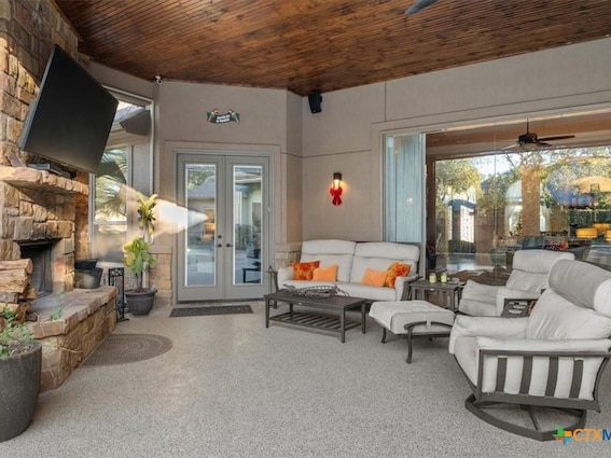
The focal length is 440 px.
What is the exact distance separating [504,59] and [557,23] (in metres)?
0.97

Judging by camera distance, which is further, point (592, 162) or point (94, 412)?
point (592, 162)

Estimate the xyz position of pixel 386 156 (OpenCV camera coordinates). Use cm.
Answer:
(124, -111, 684)

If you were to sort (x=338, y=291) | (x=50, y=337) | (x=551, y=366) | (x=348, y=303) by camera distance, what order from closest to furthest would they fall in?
(x=551, y=366)
(x=50, y=337)
(x=348, y=303)
(x=338, y=291)

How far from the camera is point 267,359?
13.4 feet

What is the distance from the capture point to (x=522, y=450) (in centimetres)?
248

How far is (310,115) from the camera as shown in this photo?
24.5 ft

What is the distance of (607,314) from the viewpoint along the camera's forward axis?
8.58 ft

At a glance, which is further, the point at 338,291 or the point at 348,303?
the point at 338,291

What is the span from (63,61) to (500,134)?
5.41 meters

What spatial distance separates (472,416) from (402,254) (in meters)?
3.29

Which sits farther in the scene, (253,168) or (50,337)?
(253,168)

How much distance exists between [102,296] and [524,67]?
223 inches

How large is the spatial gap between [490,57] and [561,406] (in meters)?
4.62

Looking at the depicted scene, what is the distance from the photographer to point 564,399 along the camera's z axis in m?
2.66

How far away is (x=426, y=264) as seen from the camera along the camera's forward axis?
6990 mm

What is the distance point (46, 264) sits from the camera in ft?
14.6

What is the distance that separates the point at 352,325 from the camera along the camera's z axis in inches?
208

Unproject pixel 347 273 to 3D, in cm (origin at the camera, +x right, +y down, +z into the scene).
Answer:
(60, 63, 637)

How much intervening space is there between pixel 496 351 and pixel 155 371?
8.77 ft

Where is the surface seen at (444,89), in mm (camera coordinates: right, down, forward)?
(1941, -1942, 6225)

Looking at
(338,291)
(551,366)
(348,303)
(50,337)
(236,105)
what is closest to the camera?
(551,366)

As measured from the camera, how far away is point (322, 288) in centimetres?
542
